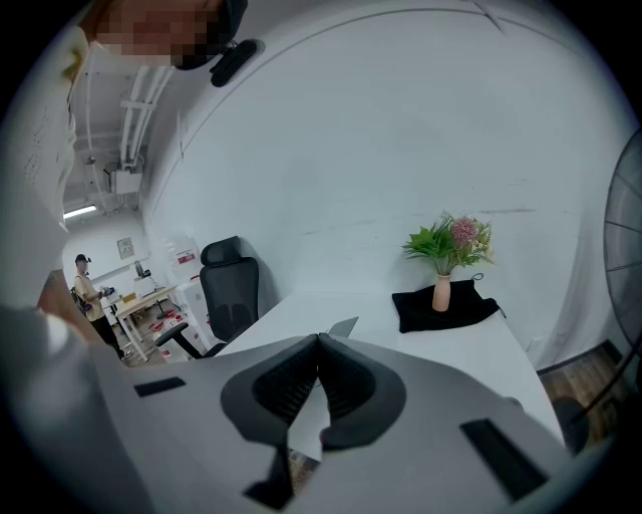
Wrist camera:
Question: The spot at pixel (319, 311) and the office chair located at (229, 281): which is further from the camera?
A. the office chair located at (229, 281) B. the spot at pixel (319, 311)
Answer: A. the office chair located at (229, 281)

